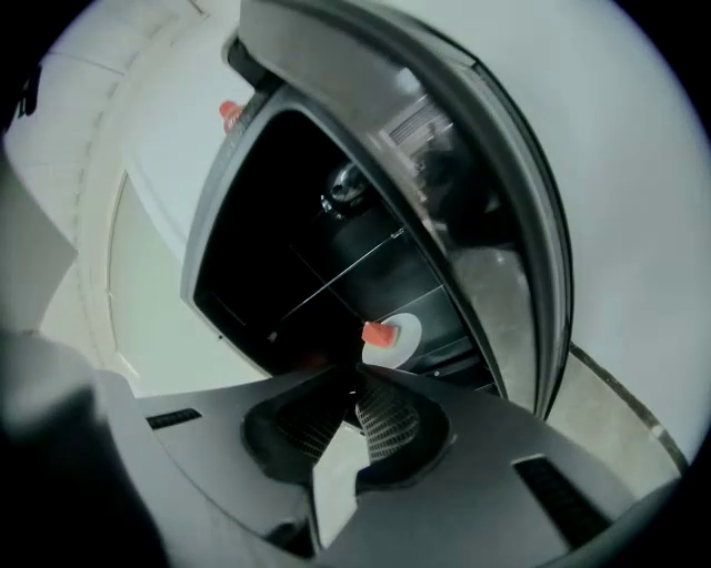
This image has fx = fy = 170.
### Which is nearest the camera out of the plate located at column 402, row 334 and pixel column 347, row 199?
That's pixel column 347, row 199.

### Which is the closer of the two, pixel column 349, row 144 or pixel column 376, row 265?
Closer: pixel column 349, row 144

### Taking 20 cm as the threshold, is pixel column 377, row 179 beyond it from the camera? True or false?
False.

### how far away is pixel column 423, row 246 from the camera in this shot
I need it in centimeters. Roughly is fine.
I'd say 12 cm.

